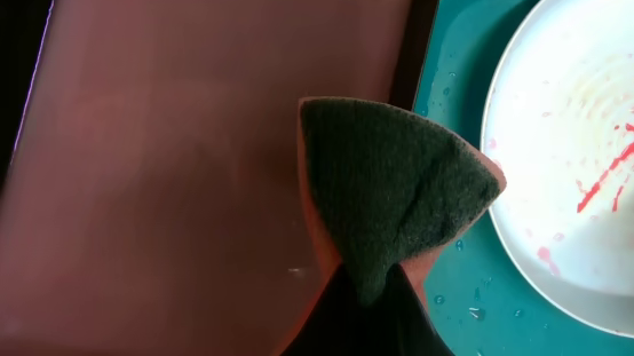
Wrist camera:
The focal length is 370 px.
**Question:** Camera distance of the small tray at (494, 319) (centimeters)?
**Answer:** ~19.3 centimeters

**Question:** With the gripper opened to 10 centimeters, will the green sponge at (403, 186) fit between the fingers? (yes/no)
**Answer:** Yes

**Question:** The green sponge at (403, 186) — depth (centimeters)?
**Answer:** ~9.0 centimeters

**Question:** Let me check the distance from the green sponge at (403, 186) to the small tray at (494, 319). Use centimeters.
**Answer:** ~14.2 centimeters

